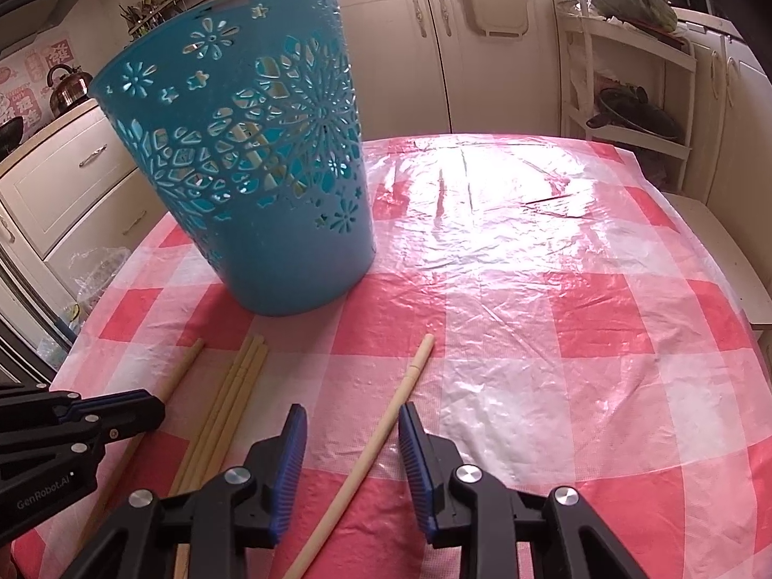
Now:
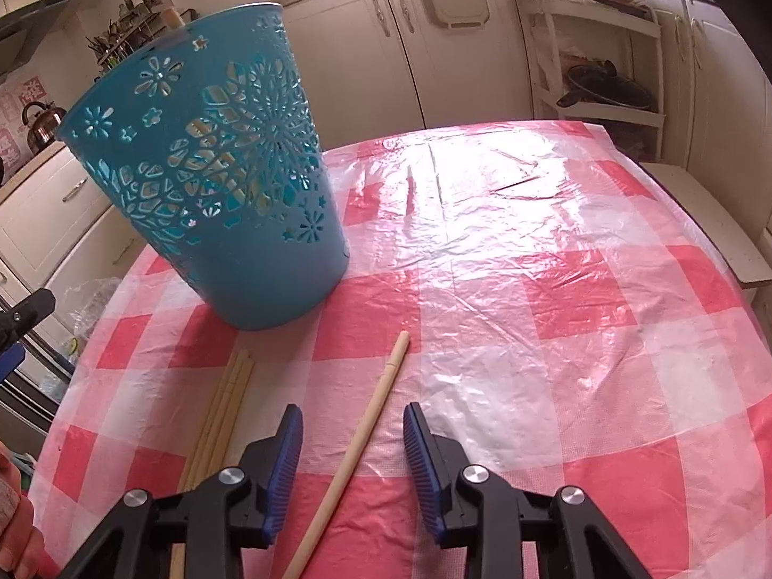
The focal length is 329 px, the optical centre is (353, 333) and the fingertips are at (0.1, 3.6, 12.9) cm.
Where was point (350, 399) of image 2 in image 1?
[368, 397]
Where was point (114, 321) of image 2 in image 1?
[122, 292]
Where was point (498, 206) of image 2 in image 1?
[528, 220]
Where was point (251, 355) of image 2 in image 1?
[266, 341]
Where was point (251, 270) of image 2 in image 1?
[278, 254]
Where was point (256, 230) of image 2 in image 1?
[290, 213]
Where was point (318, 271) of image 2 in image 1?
[344, 263]
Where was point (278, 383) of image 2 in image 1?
[292, 374]
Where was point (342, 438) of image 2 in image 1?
[358, 436]
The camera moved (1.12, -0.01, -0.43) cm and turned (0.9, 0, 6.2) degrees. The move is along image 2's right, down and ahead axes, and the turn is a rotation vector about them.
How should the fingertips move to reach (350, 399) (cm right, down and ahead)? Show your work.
Same point in image 1: (368, 397)
Lens distortion: small
With the camera's turn undone = (368, 397) rotated by (-0.9, 0, -6.2) degrees = (375, 400)
Shift in x = 375 − 350 = 25 px
Pixels from centre = 375 − 353 = 22 px
Depth = (focal length × move right − pixels from centre × move ahead) ÷ shift = (329 × 1.12 − 22 × (-0.43)) ÷ 25 = (368.48 − (-9.46)) ÷ 25 = 377.94 ÷ 25 = 15.1 cm
Right of the camera = (x − centre x) × depth ÷ focal length = (350 − 353) × 15.1 ÷ 329 = -0.1 cm
Down from the camera = (y − centre y) × depth ÷ focal length = (399 − 333) × 15.1 ÷ 329 = 3.0 cm
From the fingertips = (right, down, depth) − fingertips = (-0.1, 3.0, 15.1) − (0.1, 3.6, 12.9) = (-0.2, -0.6, 2.2) cm
Between the fingers? no
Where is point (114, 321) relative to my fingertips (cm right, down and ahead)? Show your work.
Same point in image 1: (122, 292)
Lens distortion: too large to triangulate
Depth ≈ 25.7 cm
Right of the camera ≈ -23.2 cm
Down from the camera ≈ -1.1 cm
From the fingertips = (right, down, depth) − fingertips = (-23.2, -1.1, 25.7) − (0.1, 3.6, 12.9) = (-23.3, -4.7, 12.8) cm
Between the fingers? no
